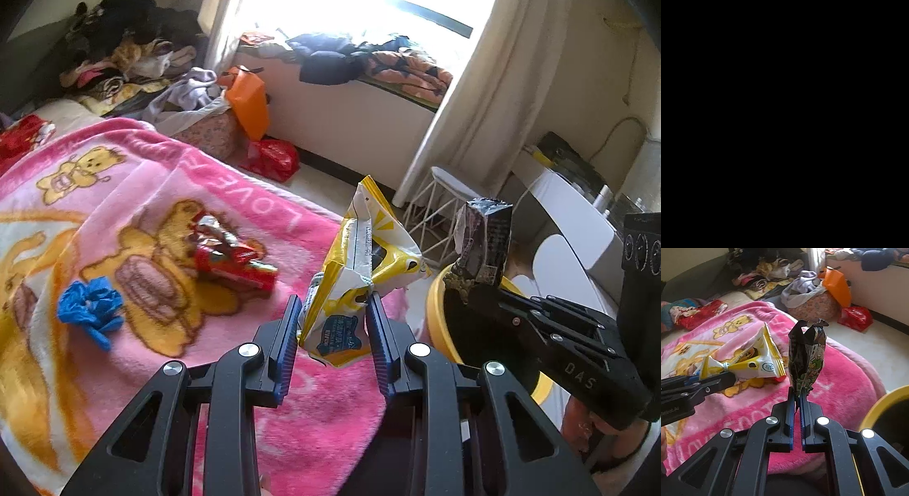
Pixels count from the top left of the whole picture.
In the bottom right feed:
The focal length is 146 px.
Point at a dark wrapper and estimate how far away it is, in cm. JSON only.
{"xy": [807, 361], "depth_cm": 10.6}
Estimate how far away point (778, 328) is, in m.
0.491
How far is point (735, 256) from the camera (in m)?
1.377
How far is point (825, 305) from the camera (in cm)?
142.9
